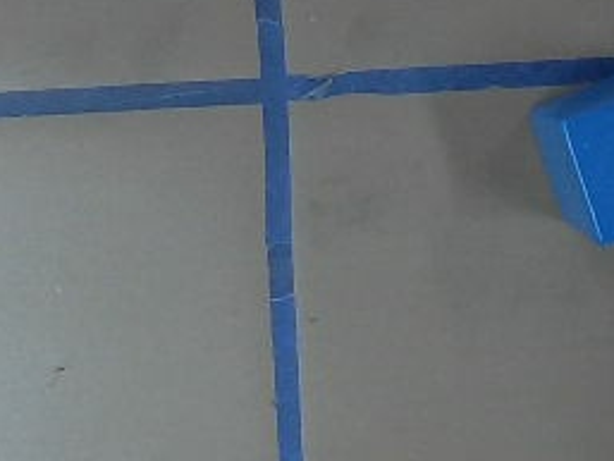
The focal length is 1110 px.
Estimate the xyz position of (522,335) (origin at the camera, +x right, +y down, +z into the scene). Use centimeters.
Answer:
(8.8, 4.3, 45.5)

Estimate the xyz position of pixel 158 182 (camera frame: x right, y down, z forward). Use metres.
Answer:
(-0.058, -0.019, 0.436)

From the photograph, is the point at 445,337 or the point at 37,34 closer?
the point at 37,34

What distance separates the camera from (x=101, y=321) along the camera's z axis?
446mm

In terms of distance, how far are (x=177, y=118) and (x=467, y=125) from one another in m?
0.112

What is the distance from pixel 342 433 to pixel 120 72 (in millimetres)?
172

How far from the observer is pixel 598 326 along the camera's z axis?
456 mm

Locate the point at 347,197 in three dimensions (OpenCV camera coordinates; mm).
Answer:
(16, -13, 441)

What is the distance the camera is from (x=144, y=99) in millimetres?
430

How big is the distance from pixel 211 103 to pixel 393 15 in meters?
0.077

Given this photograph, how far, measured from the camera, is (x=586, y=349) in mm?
458

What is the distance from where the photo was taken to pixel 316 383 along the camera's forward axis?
0.455 metres

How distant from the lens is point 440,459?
46.4 cm

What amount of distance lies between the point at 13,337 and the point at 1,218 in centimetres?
4.9

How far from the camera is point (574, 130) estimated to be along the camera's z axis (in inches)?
15.33

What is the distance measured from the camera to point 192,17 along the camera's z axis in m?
0.425

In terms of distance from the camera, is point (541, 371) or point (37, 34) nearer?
point (37, 34)

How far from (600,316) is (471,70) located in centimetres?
11.4

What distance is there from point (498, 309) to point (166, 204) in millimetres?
140

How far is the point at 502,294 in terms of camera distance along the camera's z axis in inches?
17.77

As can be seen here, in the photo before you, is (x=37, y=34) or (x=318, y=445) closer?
(x=37, y=34)
